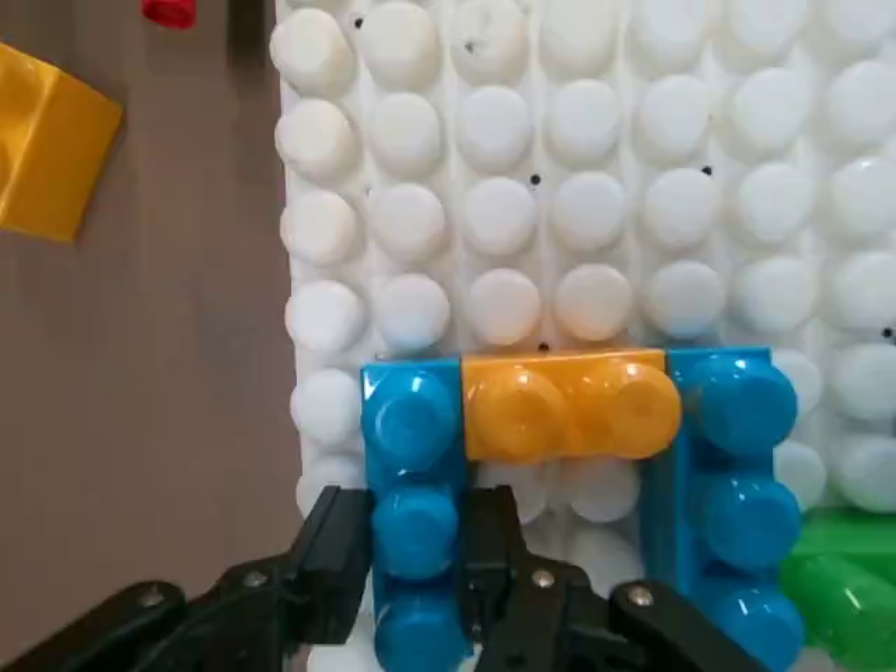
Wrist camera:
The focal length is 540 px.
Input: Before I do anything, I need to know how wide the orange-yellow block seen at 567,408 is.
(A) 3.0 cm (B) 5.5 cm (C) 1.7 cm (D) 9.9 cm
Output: (A) 3.0 cm
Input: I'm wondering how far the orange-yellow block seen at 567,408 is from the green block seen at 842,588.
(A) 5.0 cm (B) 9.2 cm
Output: (B) 9.2 cm
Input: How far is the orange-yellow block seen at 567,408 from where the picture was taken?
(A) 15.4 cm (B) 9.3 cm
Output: (A) 15.4 cm
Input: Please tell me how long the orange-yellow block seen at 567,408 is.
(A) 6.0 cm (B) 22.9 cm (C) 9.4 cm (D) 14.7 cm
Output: (A) 6.0 cm
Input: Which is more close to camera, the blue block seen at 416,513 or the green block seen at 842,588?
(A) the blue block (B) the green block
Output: (A) the blue block
